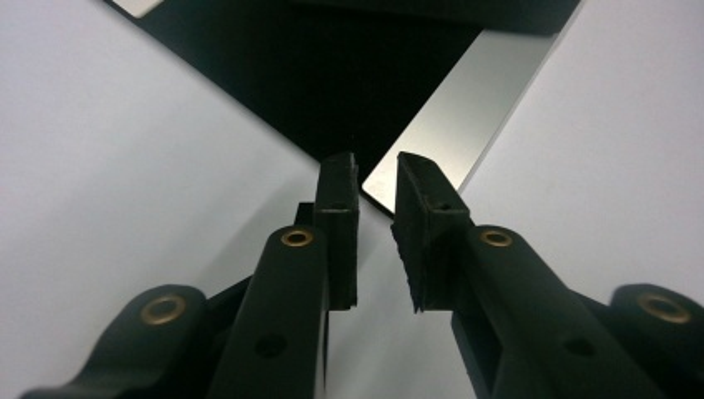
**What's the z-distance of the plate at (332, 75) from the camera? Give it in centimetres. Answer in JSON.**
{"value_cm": 14.2}

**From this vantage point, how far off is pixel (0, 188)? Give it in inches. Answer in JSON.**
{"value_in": 4.4}

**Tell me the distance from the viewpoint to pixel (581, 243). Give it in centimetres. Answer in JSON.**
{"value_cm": 14.2}

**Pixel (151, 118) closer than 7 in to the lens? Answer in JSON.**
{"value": true}

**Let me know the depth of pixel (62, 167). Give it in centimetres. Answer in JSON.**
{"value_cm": 11.6}

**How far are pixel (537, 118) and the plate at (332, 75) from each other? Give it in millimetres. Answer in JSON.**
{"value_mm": 90}

